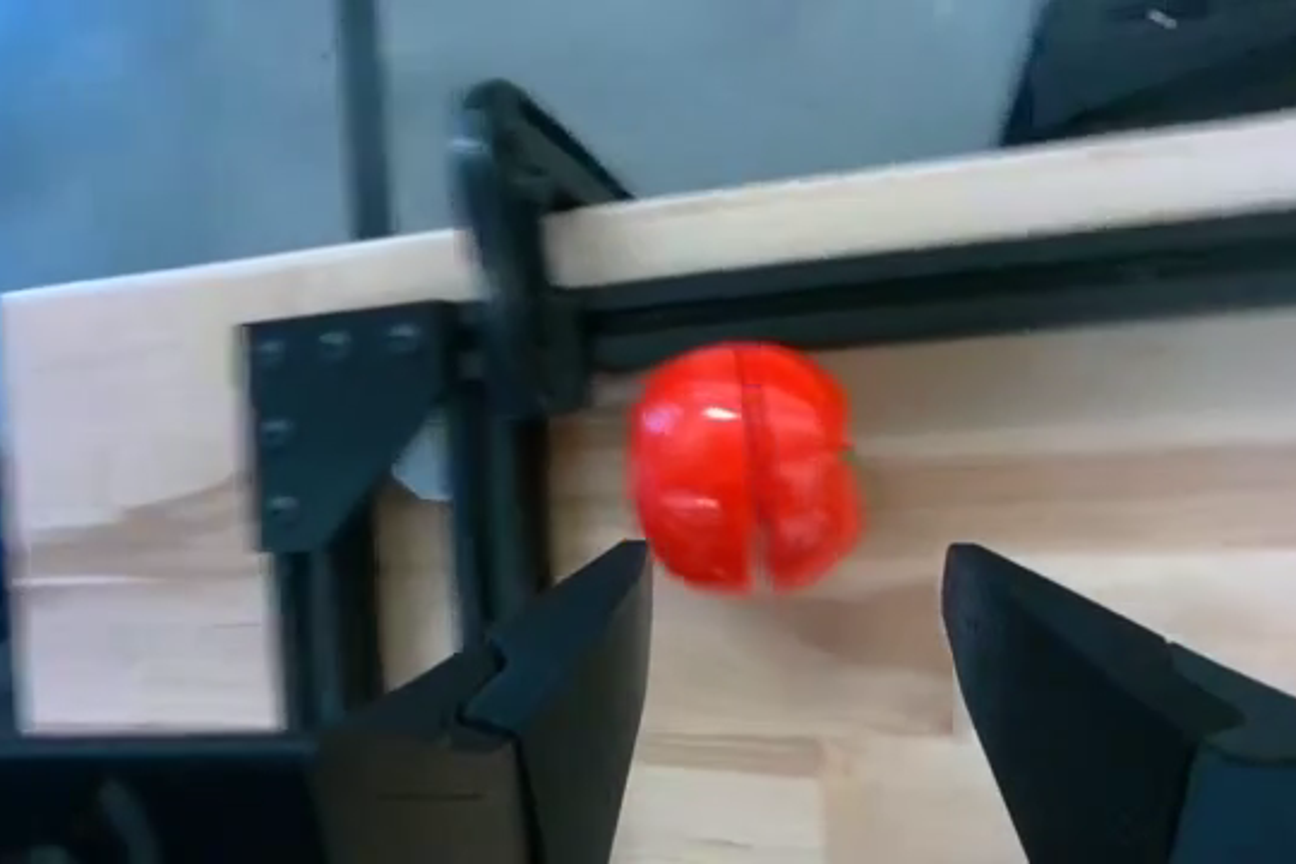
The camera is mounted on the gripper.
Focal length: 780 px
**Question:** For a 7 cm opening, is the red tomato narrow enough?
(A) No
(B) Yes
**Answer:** B

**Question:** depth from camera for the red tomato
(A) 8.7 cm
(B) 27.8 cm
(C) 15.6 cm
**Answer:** C

